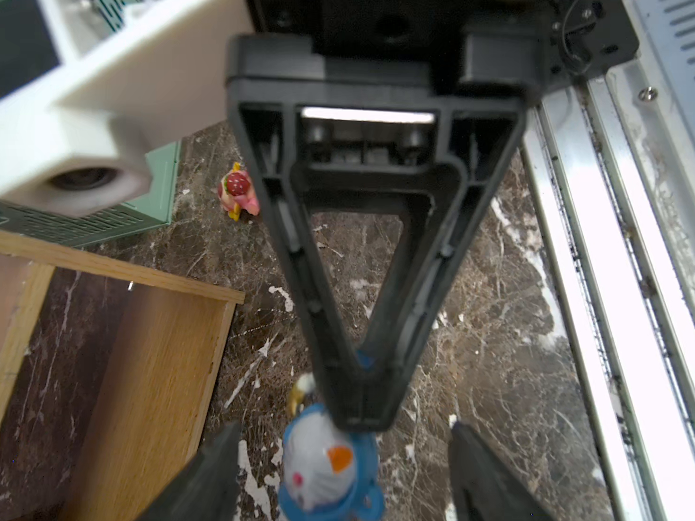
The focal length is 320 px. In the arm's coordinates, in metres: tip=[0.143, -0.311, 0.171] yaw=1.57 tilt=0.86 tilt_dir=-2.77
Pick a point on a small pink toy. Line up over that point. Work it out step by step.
Small pink toy: pixel (234, 190)
Spot straight below the gripper: (343, 441)
Gap right in the image ≈ -0.158 m
Gap up in the image ≈ 0.175 m
Image right, in the arm's axes = (cos(yaw), sin(yaw)) = (cos(1.57), sin(1.57)) = (0.001, 1.000)
Image up, in the arm's axes = (-sin(yaw), cos(yaw)) = (-1.000, 0.001)
Move = gap right × image right + gap up × image up = -0.158 × (0.001, 1.000) + 0.175 × (-1.000, 0.001) = (-0.175, -0.158) m
Goal = tip + move = (0.143, -0.311) + (-0.175, -0.158) = (-0.032, -0.469) m
Distance to move = √((-0.175)² + (-0.158)²) = 0.236 m
Lined up to begin with (within 0.02 m)? 0.236 ≥ 0.02, so no
